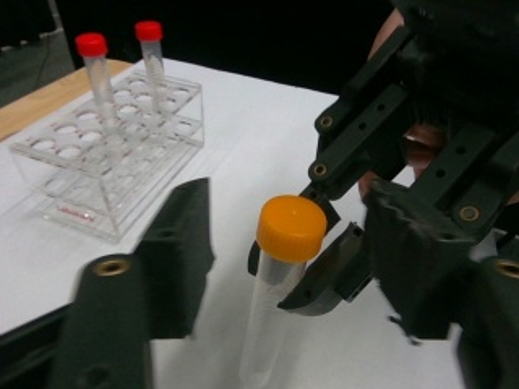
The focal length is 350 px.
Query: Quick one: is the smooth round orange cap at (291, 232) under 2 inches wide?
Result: yes
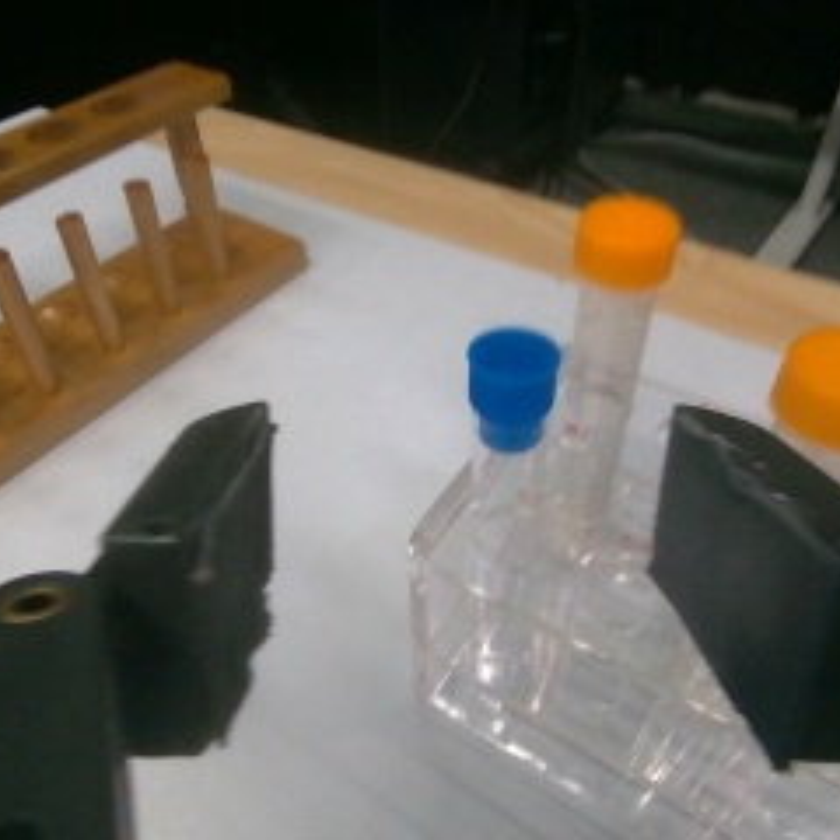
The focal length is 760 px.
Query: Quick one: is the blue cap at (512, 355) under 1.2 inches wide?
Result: yes
